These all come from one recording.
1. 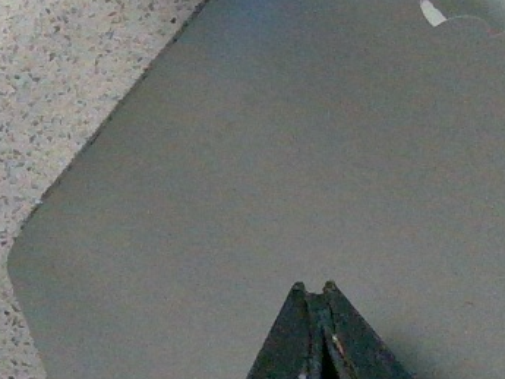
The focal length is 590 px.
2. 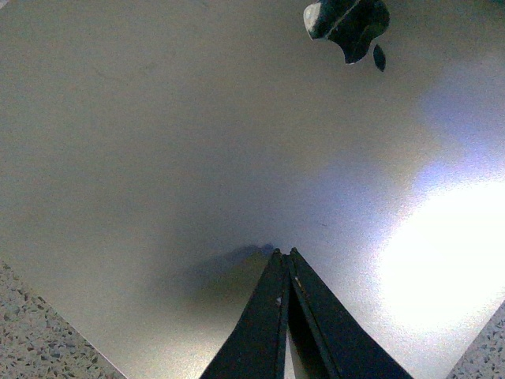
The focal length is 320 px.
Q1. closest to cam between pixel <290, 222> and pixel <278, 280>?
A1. pixel <278, 280>

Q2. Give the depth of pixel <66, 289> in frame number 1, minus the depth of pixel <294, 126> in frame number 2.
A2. 9.5 cm

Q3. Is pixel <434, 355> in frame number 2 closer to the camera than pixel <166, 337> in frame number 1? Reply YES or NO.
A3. YES

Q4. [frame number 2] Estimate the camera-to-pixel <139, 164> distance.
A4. 10.9 cm

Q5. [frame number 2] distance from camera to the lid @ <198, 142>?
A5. 10.9 cm

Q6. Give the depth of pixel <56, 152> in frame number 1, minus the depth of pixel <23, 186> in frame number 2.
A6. 10.9 cm

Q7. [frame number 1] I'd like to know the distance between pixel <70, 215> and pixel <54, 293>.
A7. 2.8 cm

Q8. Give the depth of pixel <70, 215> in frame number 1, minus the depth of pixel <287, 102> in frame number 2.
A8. 10.0 cm

